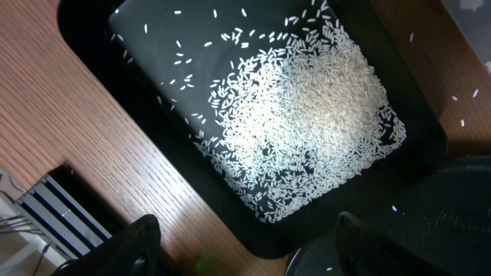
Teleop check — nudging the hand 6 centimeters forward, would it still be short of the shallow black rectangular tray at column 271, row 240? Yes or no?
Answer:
yes
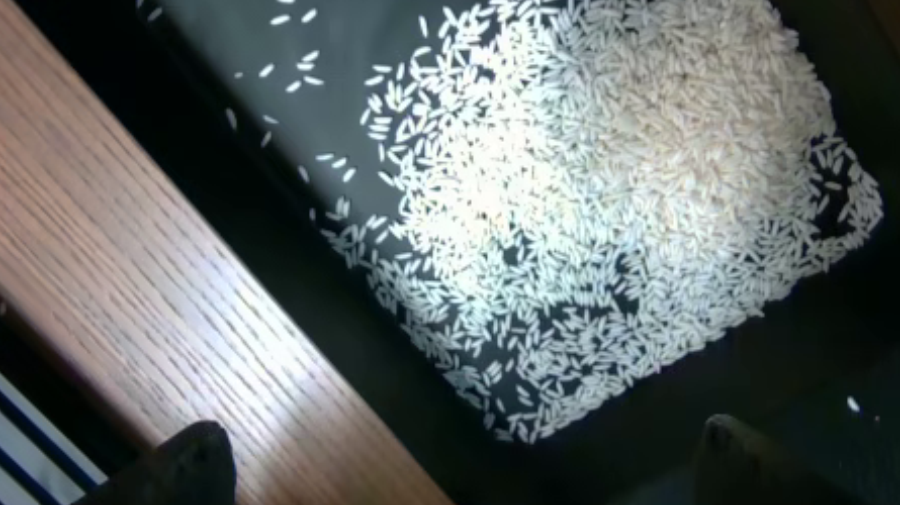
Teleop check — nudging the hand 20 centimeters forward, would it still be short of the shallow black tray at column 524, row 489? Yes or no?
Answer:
no
